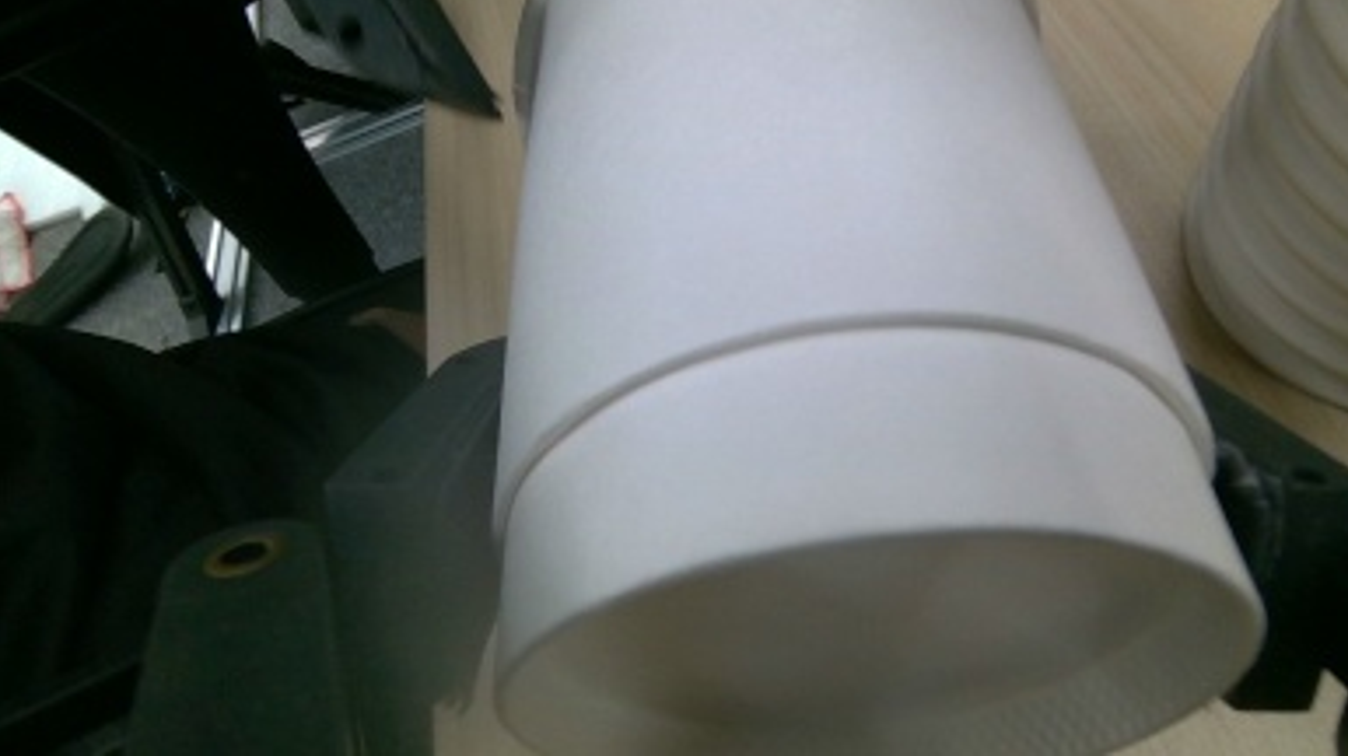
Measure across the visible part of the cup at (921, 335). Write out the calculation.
Physical size ≈ 5.8 cm
Edge pixels: (509, 335), (1167, 335)
Apparent size = 1167 − 509 = 658 px
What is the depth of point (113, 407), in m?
0.271
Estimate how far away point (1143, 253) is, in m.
0.185
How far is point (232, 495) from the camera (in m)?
0.258
